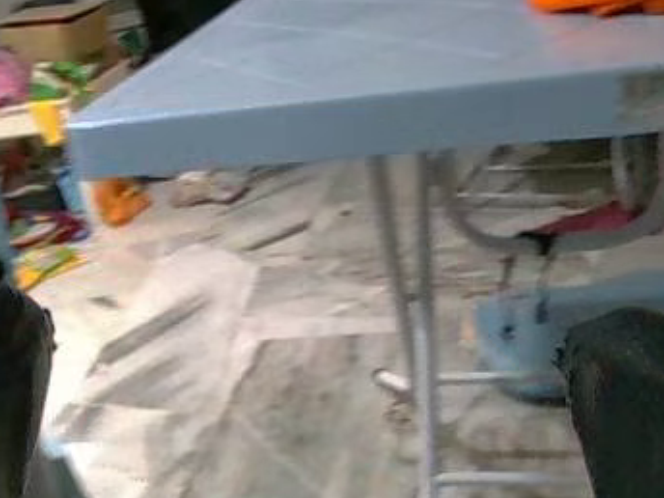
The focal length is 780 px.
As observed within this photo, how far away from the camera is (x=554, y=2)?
0.644 metres

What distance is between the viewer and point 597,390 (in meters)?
0.097

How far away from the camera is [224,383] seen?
1503 millimetres

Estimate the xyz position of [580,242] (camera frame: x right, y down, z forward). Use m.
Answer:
(0.295, -0.006, 0.995)

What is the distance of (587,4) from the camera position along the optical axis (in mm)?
622

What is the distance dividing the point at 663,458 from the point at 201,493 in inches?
48.95

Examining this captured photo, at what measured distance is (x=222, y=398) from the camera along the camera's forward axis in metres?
1.459

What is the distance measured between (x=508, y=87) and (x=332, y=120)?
111mm

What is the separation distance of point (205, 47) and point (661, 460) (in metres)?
0.729

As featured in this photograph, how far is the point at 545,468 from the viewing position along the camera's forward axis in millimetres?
1215

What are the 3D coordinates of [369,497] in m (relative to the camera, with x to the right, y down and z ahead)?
(0.055, 0.378, 1.190)

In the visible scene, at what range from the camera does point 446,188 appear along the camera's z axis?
101.4cm

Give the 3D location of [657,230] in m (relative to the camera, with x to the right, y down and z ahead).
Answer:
(0.376, -0.019, 0.975)

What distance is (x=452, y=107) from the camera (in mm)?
518

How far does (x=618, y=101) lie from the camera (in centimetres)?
50.2

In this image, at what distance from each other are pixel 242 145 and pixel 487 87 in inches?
6.40

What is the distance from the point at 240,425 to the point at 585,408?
1.330 meters
